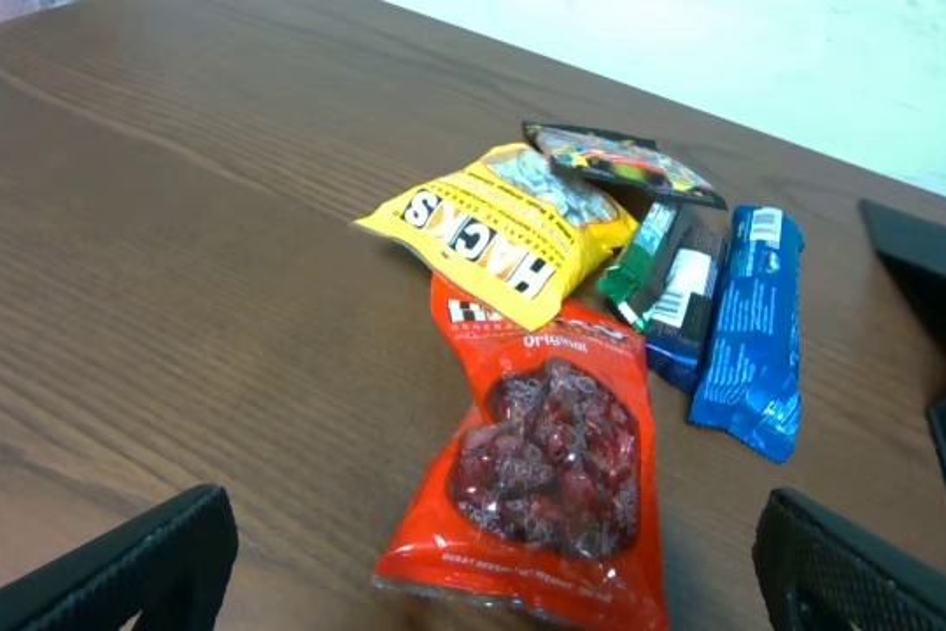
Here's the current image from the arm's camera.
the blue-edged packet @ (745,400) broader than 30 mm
yes
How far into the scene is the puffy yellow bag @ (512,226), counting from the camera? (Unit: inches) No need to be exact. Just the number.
11
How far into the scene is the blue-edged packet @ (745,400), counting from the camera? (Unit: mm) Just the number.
275
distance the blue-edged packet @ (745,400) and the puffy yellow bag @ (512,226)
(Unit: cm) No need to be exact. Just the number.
14
